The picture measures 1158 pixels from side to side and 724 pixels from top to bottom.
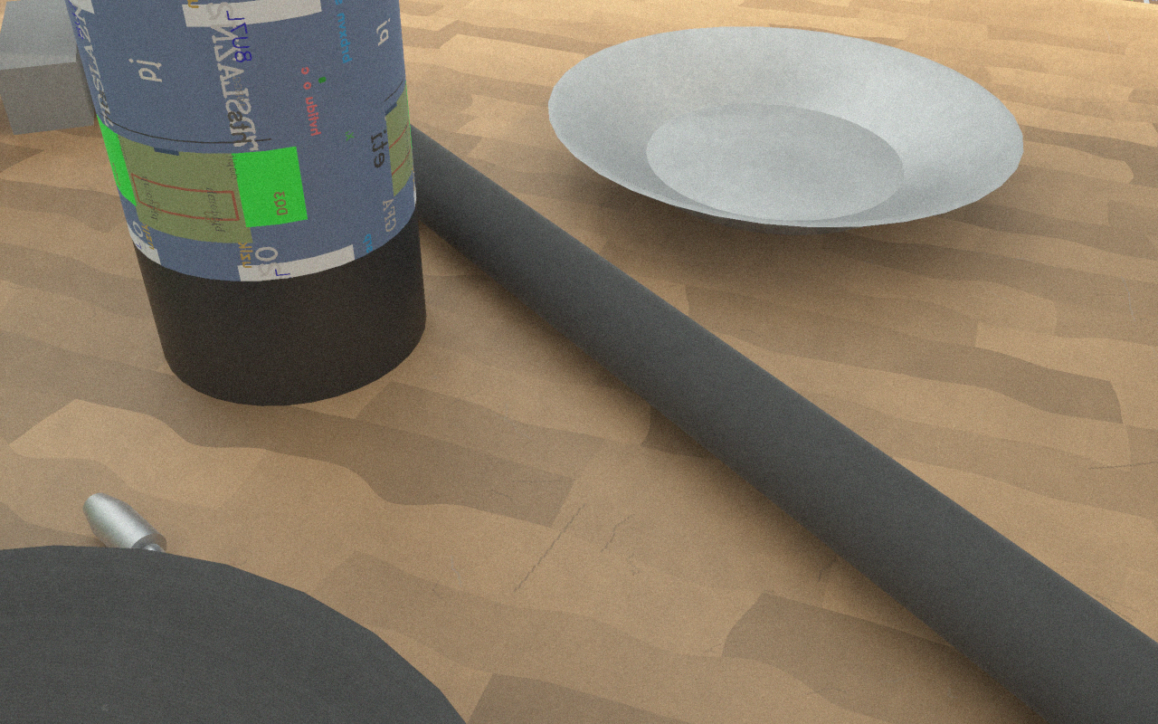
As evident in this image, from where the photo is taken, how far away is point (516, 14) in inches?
20.71

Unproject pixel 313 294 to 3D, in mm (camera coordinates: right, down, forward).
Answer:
(-67, -17, 268)

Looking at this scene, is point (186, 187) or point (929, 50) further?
point (929, 50)

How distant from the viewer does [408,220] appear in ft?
0.934

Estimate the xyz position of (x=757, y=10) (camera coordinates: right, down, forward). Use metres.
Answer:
(0.090, -0.177, 0.536)

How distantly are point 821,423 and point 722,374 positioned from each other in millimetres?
28

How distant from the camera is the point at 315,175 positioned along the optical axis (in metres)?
0.250

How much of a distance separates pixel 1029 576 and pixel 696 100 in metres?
0.273

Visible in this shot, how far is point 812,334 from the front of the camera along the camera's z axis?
0.315 meters

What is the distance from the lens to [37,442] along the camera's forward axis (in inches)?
10.72

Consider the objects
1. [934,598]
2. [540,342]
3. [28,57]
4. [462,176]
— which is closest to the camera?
[934,598]

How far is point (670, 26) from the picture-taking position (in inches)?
20.32

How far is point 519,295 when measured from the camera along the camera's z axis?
311mm

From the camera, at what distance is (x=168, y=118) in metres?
0.236

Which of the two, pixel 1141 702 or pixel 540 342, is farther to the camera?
pixel 540 342

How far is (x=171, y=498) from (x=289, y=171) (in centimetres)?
8.4

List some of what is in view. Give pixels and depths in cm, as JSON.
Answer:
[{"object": "block", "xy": [42, 69], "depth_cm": 40.2}]

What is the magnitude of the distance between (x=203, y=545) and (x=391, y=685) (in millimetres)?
77
